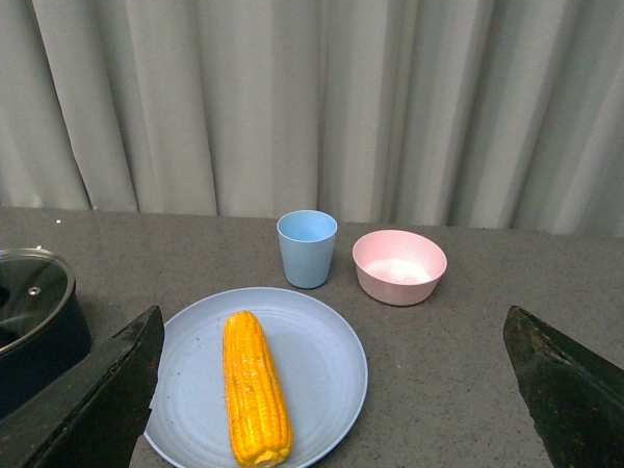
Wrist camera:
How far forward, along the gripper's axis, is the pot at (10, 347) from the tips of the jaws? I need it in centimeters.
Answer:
17.6 centimetres.
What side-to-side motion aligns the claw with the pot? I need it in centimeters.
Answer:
Left by 25.2 centimetres.
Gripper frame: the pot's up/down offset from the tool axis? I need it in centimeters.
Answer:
Down by 20.1 centimetres.
